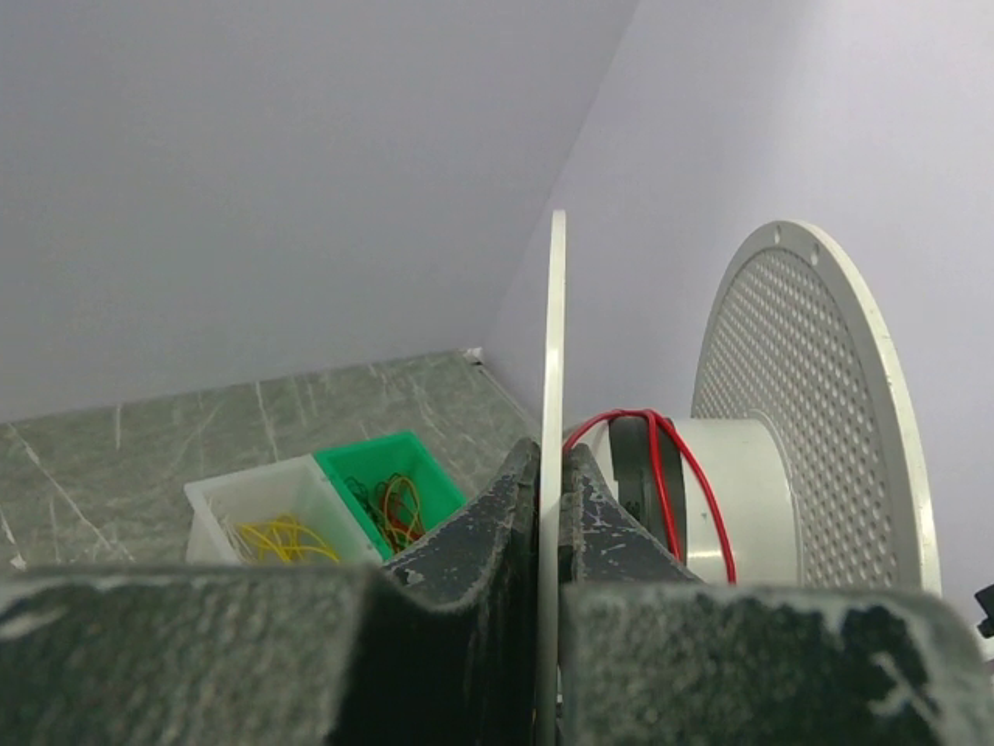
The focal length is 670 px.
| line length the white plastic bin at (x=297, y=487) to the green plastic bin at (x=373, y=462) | 87 millimeters. |
